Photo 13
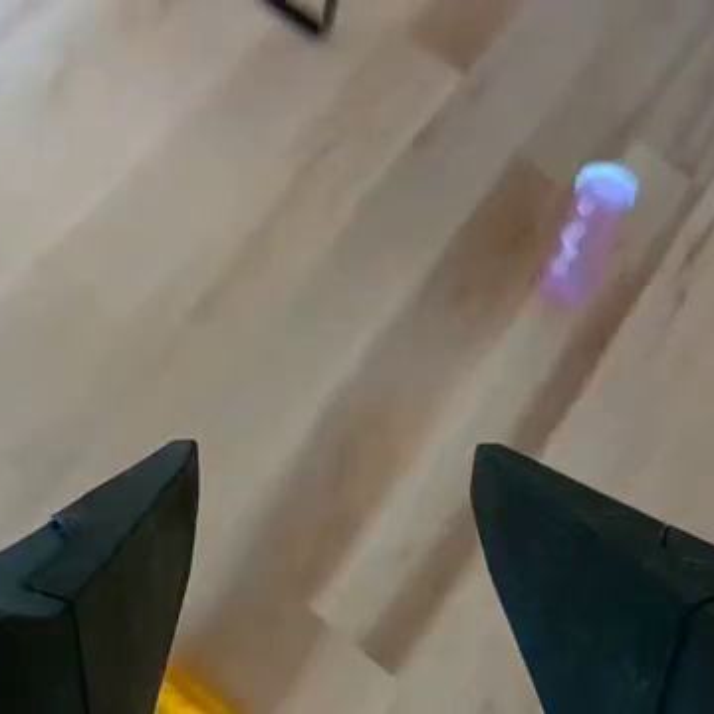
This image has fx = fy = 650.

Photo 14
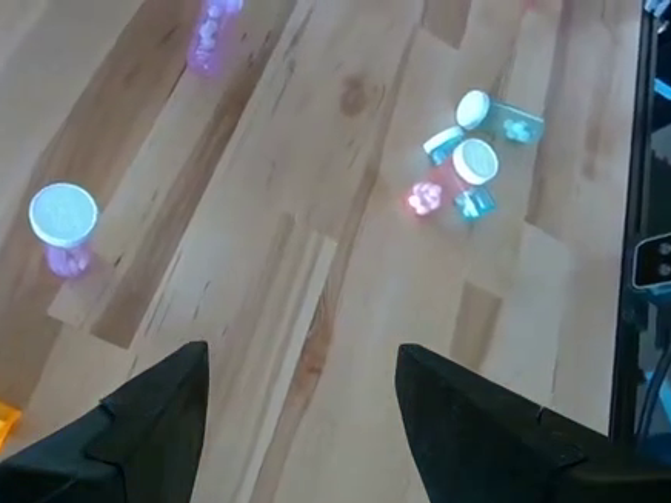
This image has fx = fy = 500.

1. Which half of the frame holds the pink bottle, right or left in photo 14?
Left
